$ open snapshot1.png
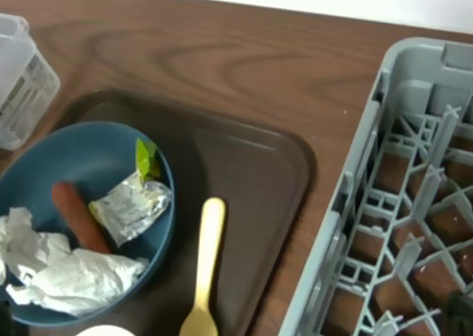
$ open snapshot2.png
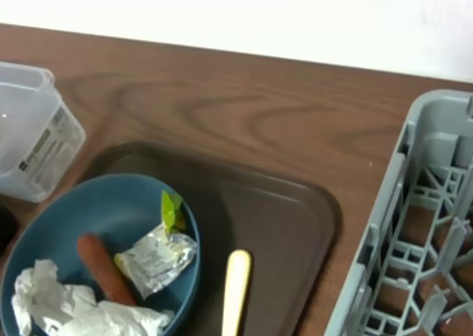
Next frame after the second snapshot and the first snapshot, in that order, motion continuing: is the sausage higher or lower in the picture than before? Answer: higher
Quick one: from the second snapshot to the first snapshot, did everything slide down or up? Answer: up
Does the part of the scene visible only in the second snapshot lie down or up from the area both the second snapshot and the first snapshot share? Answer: up
